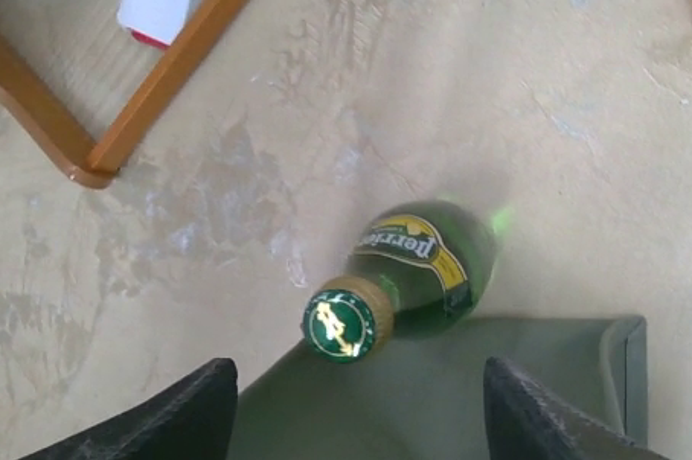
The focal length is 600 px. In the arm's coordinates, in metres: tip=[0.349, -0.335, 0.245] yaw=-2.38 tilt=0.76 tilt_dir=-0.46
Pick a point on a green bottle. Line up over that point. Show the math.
Green bottle: pixel (419, 265)
Spot straight below the gripper: (446, 299)
Error right in the image ≈ -0.010 m
Error up in the image ≈ 0.015 m
Image right, in the arm's axes = (cos(yaw), sin(yaw)) = (cos(-2.38), sin(-2.38)) = (-0.724, -0.690)
Image up, in the arm's axes = (-sin(yaw), cos(yaw)) = (0.690, -0.724)
Move = error right × image right + error up × image up = -0.010 × (-0.724, -0.690) + 0.015 × (0.690, -0.724) = (0.018, -0.004) m
Target = tip + move = (0.349, -0.335) + (0.018, -0.004) = (0.367, -0.339) m
Length of the move = √(0.018² + (-0.004)²) = 0.018 m
Lined up already (within 0.02 m)? 0.018 < 0.02, so yes
